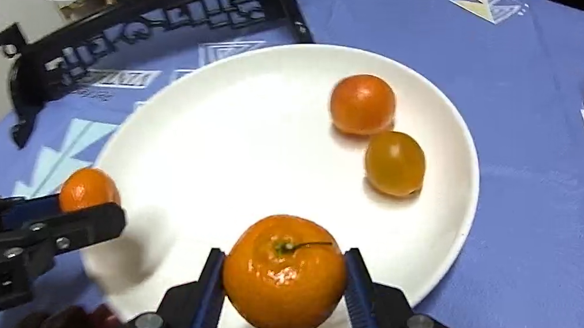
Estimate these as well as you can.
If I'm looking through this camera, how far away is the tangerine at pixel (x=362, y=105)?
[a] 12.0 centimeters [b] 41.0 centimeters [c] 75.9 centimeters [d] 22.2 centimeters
[d]
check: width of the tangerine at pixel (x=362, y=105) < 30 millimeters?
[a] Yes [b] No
[b]
